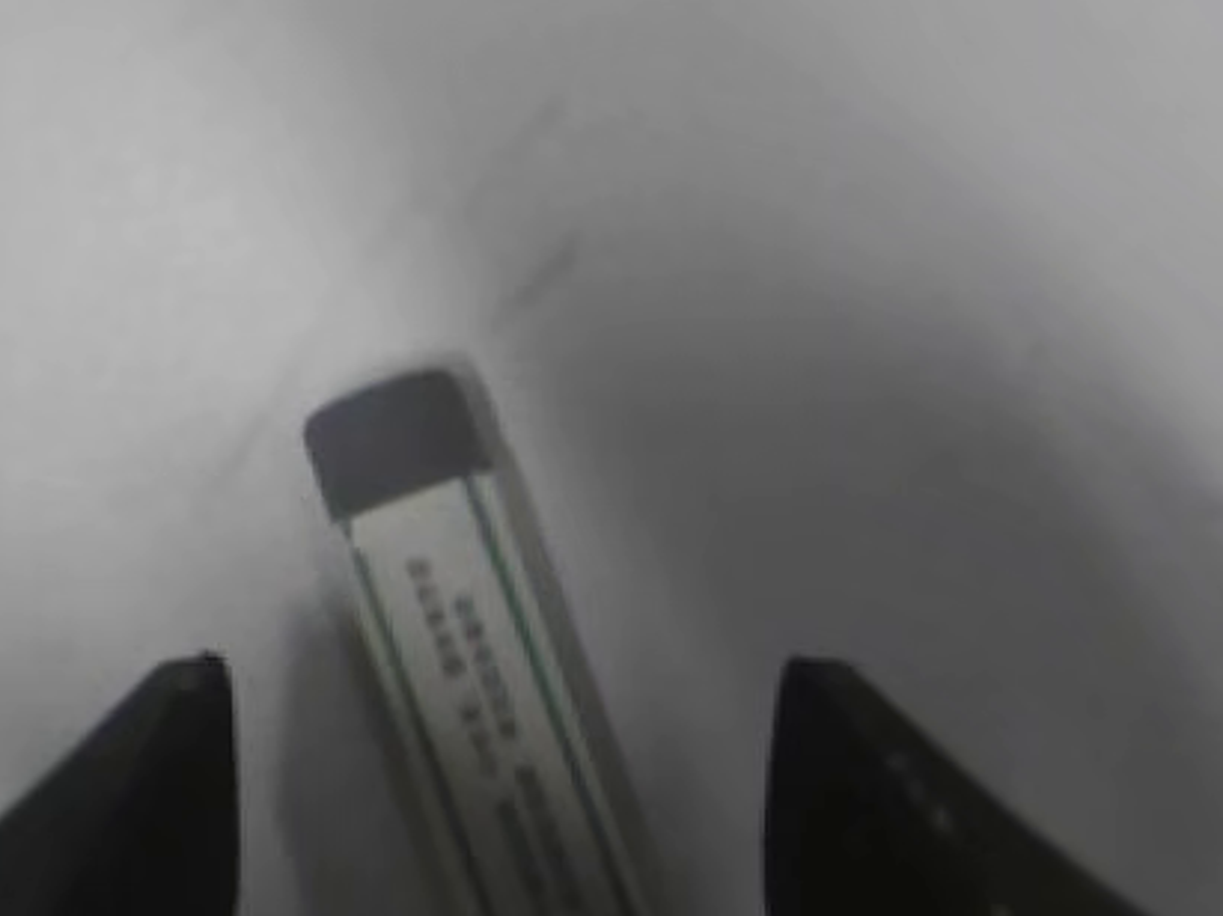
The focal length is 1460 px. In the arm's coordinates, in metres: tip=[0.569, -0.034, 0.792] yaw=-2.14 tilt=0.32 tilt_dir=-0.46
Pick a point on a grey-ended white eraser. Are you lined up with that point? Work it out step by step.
Grey-ended white eraser: at (486, 742)
Going straight down, the gripper lands at: (502, 765)
Gap right in the picture ≈ -0.001 m
Gap up in the picture ≈ 0.002 m
Picture right, in the arm's axes = (cos(yaw), sin(yaw)) = (cos(-2.14), sin(-2.14)) = (-0.539, -0.842)
Picture up, in the arm's axes = (-sin(yaw), cos(yaw)) = (0.842, -0.539)
Move = gap right * picture right + gap up * picture up = -0.001 * (-0.539, -0.842) + 0.002 * (0.842, -0.539) = (0.002, 0.000) m
New position = tip + move = (0.569, -0.034) + (0.002, 0.000) = (0.571, -0.034) m
Length of the move = sqrt(0.002^2 + 0.000^2) = 0.002 m
Lined up (within 0.02 m)? 0.002 < 0.02, so yes
